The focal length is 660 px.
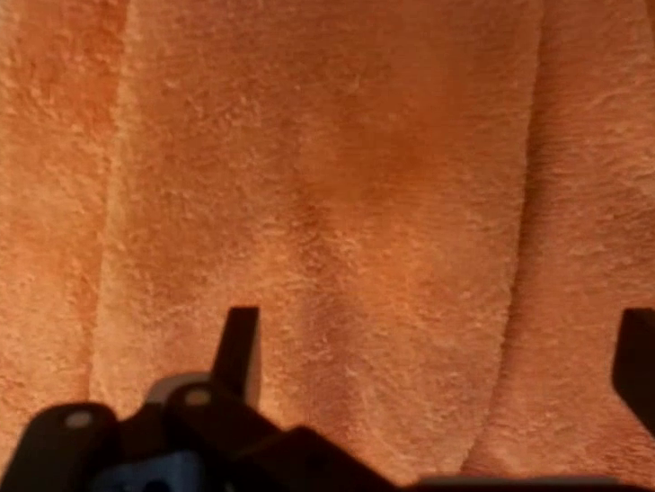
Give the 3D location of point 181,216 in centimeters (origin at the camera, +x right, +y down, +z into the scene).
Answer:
(-3.9, -0.8, 17.5)

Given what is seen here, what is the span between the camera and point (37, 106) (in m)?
0.168

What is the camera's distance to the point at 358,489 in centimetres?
8.5

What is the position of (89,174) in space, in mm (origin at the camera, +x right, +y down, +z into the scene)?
(-64, -19, 176)

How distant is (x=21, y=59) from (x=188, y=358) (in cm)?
8.9

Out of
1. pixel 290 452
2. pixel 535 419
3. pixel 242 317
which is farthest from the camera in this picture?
pixel 535 419

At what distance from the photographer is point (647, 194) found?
19.3cm

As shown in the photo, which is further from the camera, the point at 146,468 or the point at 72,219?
the point at 72,219

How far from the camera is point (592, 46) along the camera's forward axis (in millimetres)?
187

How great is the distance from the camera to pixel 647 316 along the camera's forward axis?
0.493 feet

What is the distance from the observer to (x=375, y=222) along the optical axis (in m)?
0.181

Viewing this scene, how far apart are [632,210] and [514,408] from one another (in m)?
0.068

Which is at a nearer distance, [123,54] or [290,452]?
[290,452]

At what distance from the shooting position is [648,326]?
0.483ft

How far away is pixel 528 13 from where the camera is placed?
179 mm

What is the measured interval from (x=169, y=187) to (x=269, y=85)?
0.038 m

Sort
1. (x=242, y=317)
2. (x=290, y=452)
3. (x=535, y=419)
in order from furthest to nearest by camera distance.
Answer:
1. (x=535, y=419)
2. (x=242, y=317)
3. (x=290, y=452)

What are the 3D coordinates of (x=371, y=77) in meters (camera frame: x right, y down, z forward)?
(0.012, -0.045, 0.179)

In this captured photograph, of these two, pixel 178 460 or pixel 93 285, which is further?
pixel 93 285

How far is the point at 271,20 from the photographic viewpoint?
0.560ft

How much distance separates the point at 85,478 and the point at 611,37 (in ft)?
0.569

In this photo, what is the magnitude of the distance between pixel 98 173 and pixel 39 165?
0.051 feet

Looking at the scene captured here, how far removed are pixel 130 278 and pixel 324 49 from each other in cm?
8.0
